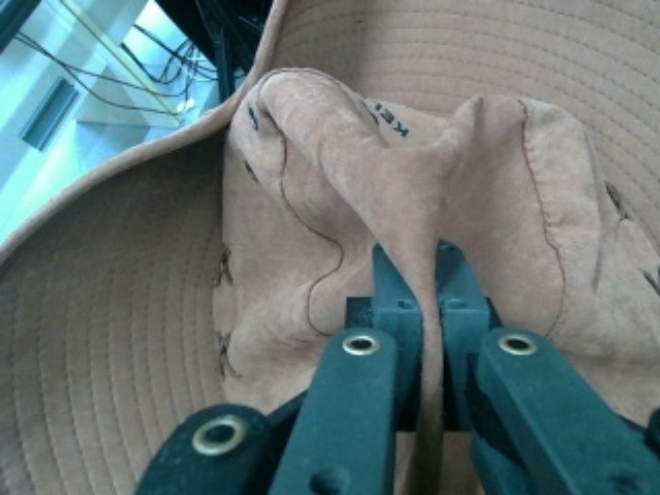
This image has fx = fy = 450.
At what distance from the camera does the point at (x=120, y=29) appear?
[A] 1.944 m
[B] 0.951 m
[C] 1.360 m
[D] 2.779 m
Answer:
[C]
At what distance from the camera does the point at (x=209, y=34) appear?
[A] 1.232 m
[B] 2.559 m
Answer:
[A]
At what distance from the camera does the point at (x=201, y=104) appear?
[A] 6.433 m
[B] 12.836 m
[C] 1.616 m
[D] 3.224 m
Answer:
[C]
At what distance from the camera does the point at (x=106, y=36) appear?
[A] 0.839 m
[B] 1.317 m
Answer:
[B]
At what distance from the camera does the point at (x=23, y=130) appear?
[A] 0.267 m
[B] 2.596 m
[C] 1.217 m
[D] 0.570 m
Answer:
[C]
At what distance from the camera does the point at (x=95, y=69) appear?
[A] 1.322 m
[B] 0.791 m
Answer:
[A]
